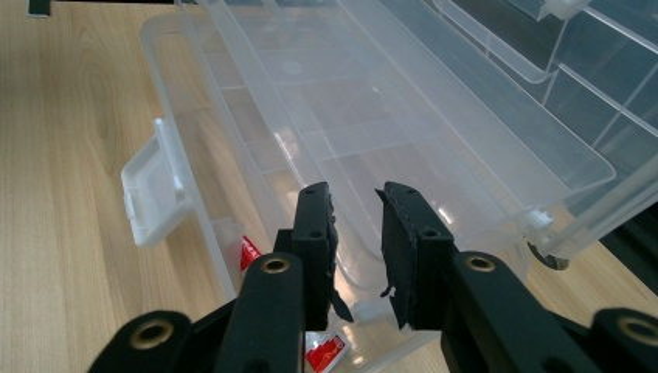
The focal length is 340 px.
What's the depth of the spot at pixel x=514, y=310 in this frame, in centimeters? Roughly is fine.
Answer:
It's roughly 6 cm from the lens.
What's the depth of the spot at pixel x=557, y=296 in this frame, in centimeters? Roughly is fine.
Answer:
It's roughly 33 cm from the lens.
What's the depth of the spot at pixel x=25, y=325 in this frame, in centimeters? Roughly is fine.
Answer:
It's roughly 21 cm from the lens.
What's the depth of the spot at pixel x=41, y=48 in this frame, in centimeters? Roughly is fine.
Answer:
It's roughly 38 cm from the lens.
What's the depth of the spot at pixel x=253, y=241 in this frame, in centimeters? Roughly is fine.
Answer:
It's roughly 29 cm from the lens.
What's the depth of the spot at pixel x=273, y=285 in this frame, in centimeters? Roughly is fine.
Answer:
It's roughly 6 cm from the lens.
